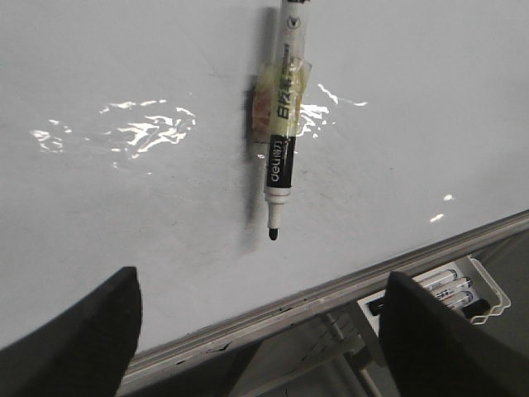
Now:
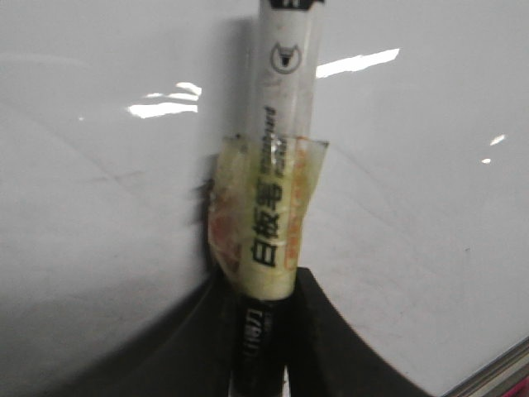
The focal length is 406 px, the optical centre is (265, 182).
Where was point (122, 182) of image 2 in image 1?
[221, 79]
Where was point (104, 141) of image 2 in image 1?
[217, 57]
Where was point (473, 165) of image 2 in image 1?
[394, 115]
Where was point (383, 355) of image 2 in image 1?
[339, 221]
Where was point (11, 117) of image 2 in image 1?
[184, 38]
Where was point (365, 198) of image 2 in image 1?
[333, 119]
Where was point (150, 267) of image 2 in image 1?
[227, 126]
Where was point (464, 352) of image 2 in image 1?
[388, 237]
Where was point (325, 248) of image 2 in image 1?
[310, 142]
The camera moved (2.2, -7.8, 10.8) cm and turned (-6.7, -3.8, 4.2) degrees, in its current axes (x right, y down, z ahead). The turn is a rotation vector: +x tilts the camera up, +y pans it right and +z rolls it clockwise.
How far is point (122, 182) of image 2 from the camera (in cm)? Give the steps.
Match in image 1: (221, 79)
Lens distortion: small
With the camera's turn undone = (221, 79) rotated by (6.7, 3.8, -4.2) degrees = (238, 30)
Shift in y = 30 - 182 = -152 px
Pixels from centre = 30 - 182 = -152 px
Depth = (focal length * move down - pixels from centre * move ahead) / shift = (406 * (-7.8) - (-152) * 10.8) / (-152) = (-3166.8 - (-1641.6)) / (-152) = -1525.2 / (-152) = 10.0 cm
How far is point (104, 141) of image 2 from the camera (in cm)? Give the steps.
Match in image 1: (217, 57)
Lens distortion: small
With the camera's turn undone = (217, 57) rotated by (6.7, 3.8, -4.2) degrees = (232, 7)
Shift in y = 7 - 141 = -134 px
Pixels from centre = 7 - 182 = -175 px
Depth = (focal length * move down - pixels from centre * move ahead) / shift = (406 * (-7.8) - (-175) * 10.8) / (-134) = (-3166.8 - (-1890)) / (-134) = -1276.8 / (-134) = 9.5 cm
